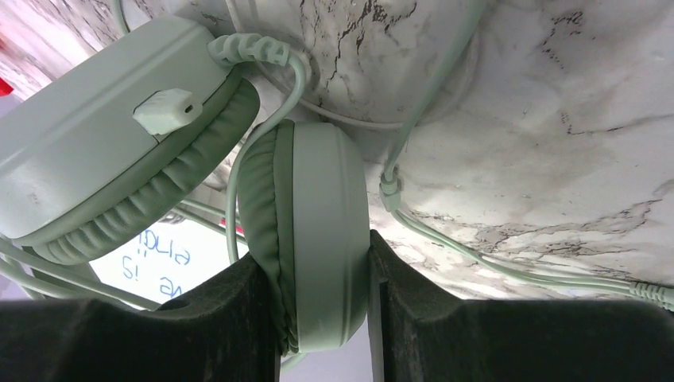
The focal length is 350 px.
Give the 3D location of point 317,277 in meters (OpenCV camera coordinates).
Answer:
(-0.007, 0.027, 0.109)

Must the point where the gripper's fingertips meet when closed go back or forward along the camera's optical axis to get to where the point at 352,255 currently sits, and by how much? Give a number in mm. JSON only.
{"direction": "back", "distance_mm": 38}

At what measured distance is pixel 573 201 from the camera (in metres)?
0.131

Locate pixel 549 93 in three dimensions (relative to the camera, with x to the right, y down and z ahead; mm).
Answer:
(58, -27, 94)

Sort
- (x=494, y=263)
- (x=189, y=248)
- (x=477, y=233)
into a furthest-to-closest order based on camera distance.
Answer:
(x=189, y=248) > (x=494, y=263) > (x=477, y=233)

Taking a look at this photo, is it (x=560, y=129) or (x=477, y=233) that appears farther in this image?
(x=477, y=233)

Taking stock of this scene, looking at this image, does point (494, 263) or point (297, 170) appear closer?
point (297, 170)

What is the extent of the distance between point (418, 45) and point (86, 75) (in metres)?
0.100

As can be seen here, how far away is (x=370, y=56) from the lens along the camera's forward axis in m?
0.112

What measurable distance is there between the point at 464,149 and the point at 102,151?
122 mm

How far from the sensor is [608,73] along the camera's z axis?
0.081m

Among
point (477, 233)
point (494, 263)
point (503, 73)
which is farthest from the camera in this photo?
point (494, 263)

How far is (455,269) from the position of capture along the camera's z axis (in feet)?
0.927

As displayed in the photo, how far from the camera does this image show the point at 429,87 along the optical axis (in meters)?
0.112

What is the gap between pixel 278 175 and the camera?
111mm

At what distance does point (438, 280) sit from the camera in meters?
0.342

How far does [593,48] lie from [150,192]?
12.4 cm

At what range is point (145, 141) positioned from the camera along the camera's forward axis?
3.97 inches

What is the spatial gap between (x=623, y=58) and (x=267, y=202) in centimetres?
9.9

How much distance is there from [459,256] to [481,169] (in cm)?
12.8

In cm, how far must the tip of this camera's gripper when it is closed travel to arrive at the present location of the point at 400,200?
6.8

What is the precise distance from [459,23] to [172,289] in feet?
2.205

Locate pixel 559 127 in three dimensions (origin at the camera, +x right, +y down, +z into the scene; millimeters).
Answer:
(66, -20, 102)

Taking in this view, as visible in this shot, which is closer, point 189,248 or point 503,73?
point 503,73

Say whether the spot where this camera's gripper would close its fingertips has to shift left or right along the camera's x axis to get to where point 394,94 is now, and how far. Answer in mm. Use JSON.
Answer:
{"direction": "right", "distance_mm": 25}

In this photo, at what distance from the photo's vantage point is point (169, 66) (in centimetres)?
10.5

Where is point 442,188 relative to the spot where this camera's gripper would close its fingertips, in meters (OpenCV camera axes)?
(0.056, -0.021, 0.021)
